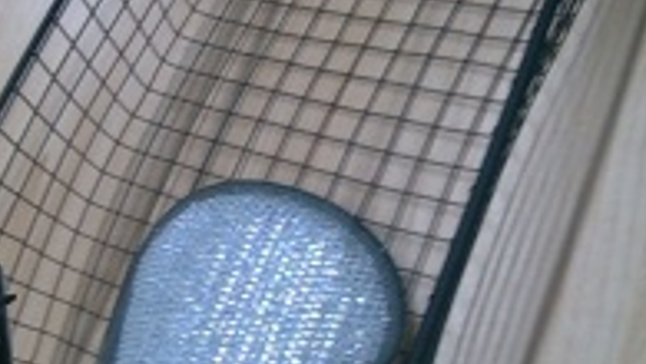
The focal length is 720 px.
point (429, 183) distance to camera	25.4 cm
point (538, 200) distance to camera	24.2 cm
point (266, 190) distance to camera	25.0 cm
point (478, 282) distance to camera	23.6 cm
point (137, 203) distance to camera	28.2 cm
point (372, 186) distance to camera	25.9 cm
